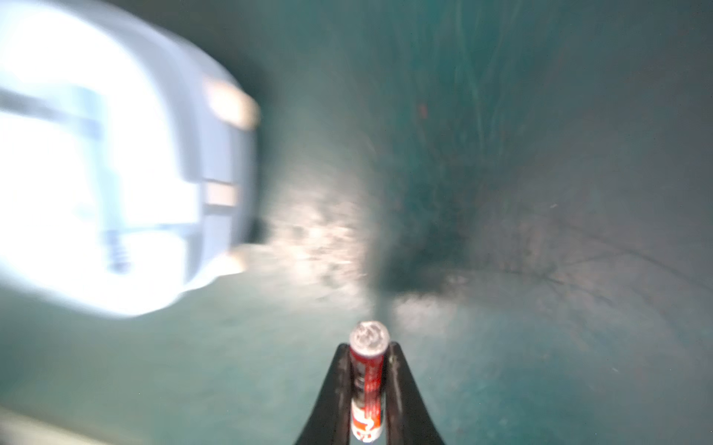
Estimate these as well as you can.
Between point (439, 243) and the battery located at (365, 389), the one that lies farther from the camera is point (439, 243).
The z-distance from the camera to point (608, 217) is ten centimetres.
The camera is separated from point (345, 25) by nine centimetres.
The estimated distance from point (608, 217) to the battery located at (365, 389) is eleven centimetres.
